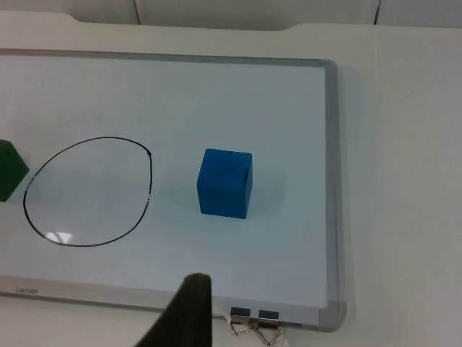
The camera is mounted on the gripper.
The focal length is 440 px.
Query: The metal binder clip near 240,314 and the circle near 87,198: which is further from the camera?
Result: It would be the circle.
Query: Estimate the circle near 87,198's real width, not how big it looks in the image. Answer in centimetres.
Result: I'd put it at 14.5 cm.
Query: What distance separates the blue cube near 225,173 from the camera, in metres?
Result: Depth: 0.435 m.
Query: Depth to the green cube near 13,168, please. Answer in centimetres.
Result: About 49.8 cm from the camera.
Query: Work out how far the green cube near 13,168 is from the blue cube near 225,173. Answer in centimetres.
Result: Around 24.7 cm, point to point.
